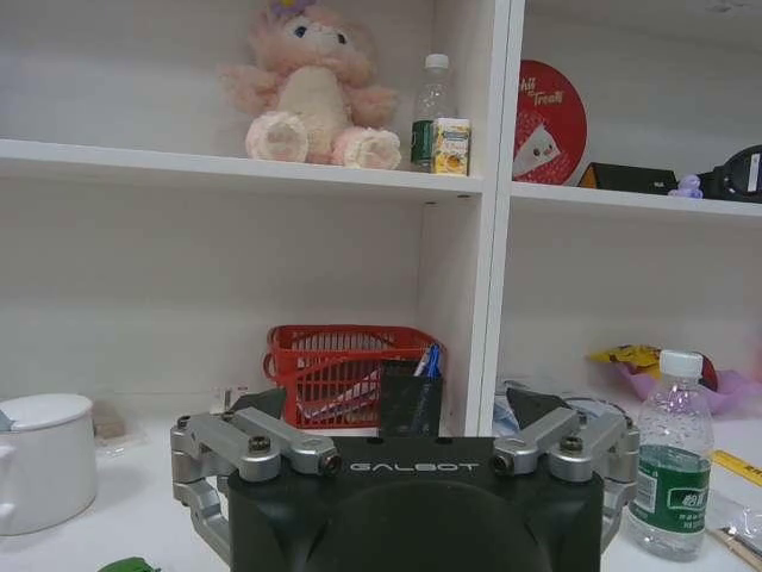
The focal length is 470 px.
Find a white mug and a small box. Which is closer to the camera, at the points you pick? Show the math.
White mug: at (49, 483), depth ≈ 39.8 cm
Small box: at (450, 151), depth ≈ 60.3 cm
Comparison: 39.8 < 60.3
Answer: white mug
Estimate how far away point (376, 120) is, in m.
0.667
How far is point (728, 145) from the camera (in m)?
0.918
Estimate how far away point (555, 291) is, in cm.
87.8
